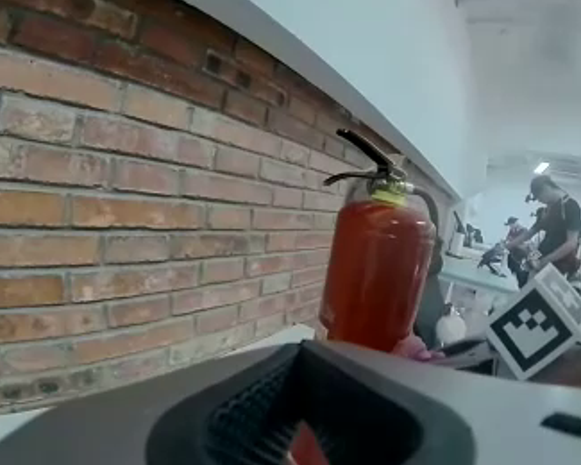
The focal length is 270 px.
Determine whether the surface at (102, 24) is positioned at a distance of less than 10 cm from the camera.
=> No
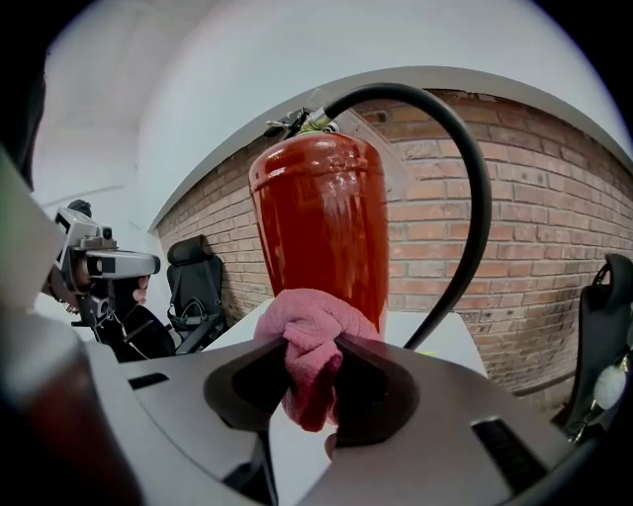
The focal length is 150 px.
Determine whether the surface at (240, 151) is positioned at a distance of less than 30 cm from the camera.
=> No
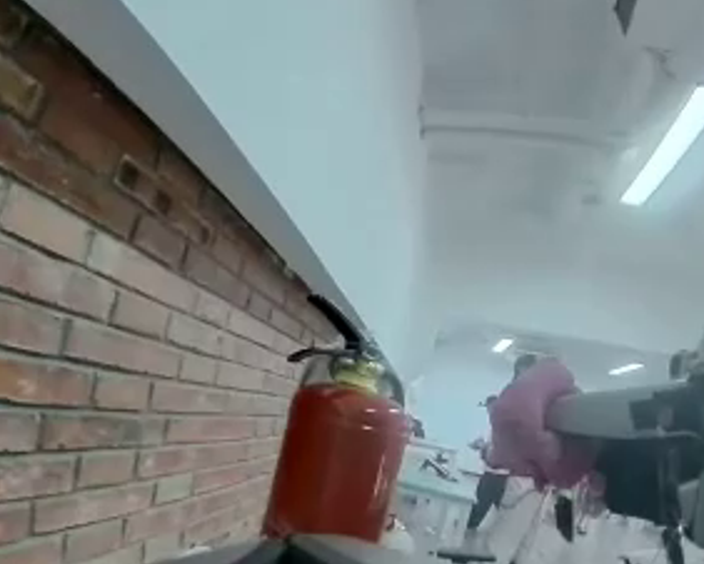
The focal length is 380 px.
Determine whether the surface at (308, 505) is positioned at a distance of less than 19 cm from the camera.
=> No
